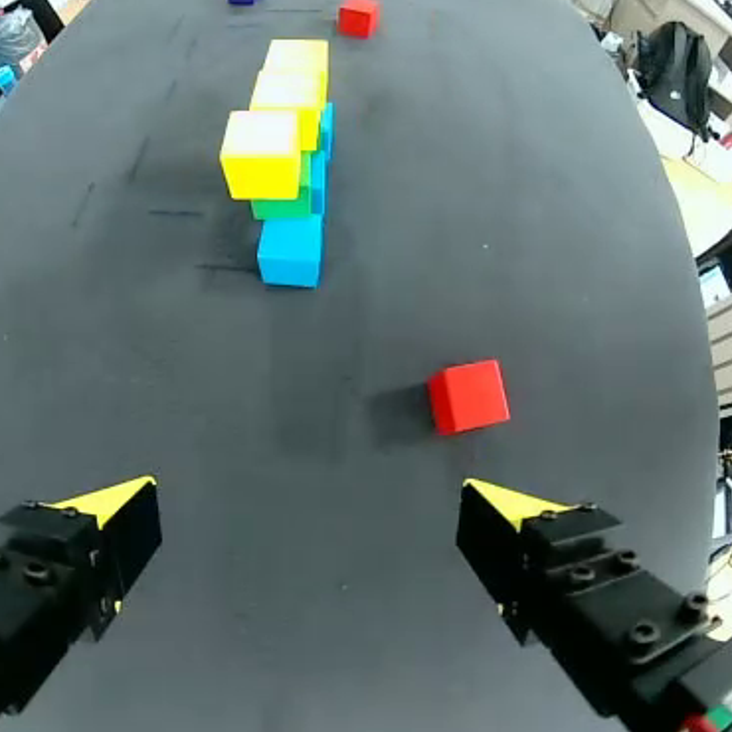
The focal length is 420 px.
the blue cube @ (x=291, y=246) width (real) (cm):
3
closest between the yellow cube @ (x=260, y=155) and the blue cube @ (x=291, y=246):
yellow cube
the red cube @ (x=467, y=394) z-depth (cm):
19
